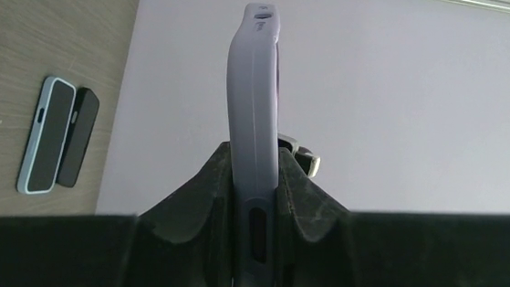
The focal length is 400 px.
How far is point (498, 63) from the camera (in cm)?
90.1
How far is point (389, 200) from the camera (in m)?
0.853
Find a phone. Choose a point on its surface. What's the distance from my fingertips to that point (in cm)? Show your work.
Where the fingertips would meet: at (250, 152), depth: about 14.9 cm
Phone: at (56, 98), depth: about 52.2 cm
Forward = object depth - fingertip depth = 52.2 - 14.9 = 37.3 cm
Right of the fingertips: about -26.7 cm
Down from the fingertips: about -2.5 cm
Distance = sqrt(forward^2 + right^2 + down^2) = sqrt(37.3^2 + (-26.7)^2 + (-2.5)^2) = 45.9 cm
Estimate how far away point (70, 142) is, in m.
0.588
